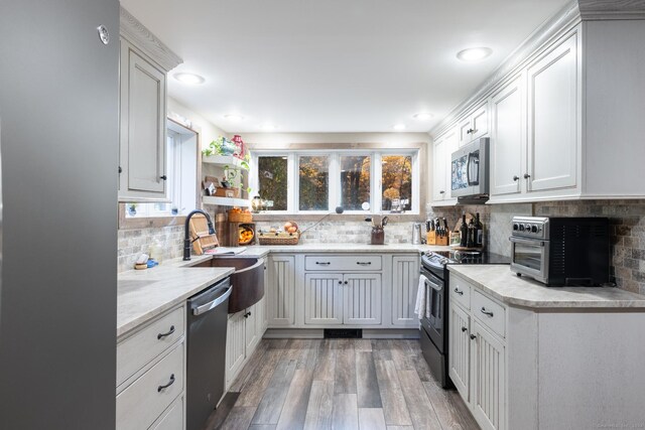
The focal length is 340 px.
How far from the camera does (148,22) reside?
1665 mm

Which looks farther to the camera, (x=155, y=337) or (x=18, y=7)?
(x=155, y=337)

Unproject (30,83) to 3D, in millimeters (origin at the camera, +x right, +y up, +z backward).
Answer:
(-530, 240, -617)

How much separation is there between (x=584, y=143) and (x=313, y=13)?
1.36 metres

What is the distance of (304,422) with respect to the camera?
82.3 inches

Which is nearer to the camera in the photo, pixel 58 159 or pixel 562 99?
pixel 58 159

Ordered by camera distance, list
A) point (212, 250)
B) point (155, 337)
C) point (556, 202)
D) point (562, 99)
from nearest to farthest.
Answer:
point (155, 337) → point (562, 99) → point (556, 202) → point (212, 250)

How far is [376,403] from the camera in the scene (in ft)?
7.56

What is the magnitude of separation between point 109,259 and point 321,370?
91.4 inches

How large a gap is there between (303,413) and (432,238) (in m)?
2.36

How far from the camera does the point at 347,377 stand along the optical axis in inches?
105

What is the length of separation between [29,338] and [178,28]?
5.33 feet

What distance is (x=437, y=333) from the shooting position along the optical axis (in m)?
2.62

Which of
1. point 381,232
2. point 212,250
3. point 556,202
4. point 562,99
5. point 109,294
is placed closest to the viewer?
point 109,294

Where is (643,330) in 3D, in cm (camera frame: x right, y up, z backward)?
(140, -51, -149)

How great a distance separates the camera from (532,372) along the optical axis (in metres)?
1.53

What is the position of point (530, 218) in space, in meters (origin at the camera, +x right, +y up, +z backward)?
(1.16, -0.02, -1.89)

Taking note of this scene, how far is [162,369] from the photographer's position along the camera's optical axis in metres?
1.45

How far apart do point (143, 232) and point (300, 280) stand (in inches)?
63.6

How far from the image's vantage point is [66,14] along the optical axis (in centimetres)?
69

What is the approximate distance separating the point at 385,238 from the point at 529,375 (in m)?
2.55

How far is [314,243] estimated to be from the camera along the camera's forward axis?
159 inches

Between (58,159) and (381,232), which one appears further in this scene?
(381,232)
